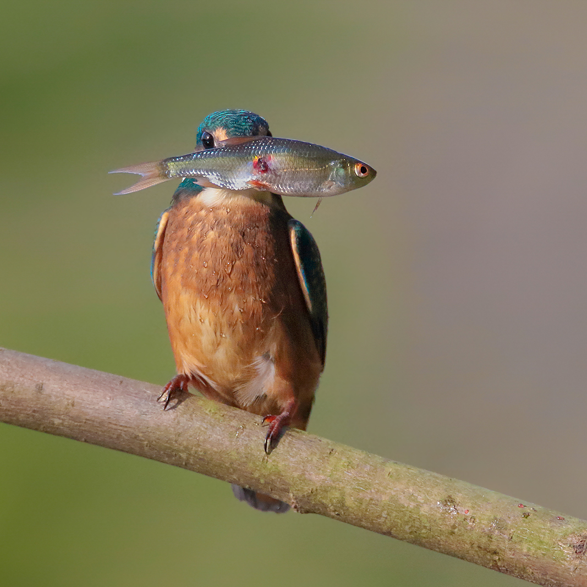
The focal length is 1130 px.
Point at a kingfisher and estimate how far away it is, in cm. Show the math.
Pixel: (240, 296)
Edge pixels: (212, 114), (279, 511)
Size in pixels = sqrt((279 - 212)^2 + (511 - 114)^2) = 403 px
True size ≈ 13.5 cm
Depth = focal length * true size / size in pixels = 1130 * 13.5 / 403 = 37.9 cm
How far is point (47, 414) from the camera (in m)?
0.321
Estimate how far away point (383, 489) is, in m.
0.307
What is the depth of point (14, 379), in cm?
32.1
